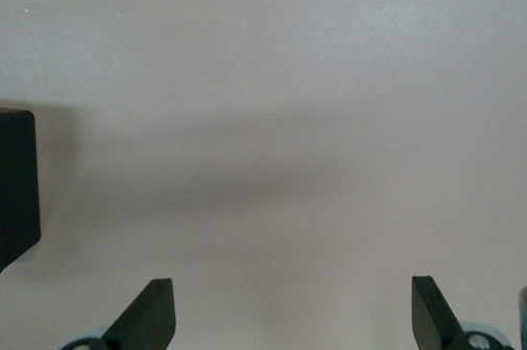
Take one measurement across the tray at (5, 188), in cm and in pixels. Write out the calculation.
Real size ≈ 23.0 cm
Opposite edges: (12, 109), (12, 263)
Size in the image = 263 − 109 = 154 px
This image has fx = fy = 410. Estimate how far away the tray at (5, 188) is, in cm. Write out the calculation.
Distance = focal length × real size / size in the image = 410 × 23.0 / 154 = 61.2 cm
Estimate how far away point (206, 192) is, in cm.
64.0
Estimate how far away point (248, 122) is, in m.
0.618
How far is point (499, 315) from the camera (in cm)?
66.4
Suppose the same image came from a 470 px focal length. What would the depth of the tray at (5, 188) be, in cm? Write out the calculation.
Distance = focal length × real size / size in the image = 470 × 23.0 / 154 = 70.2 cm
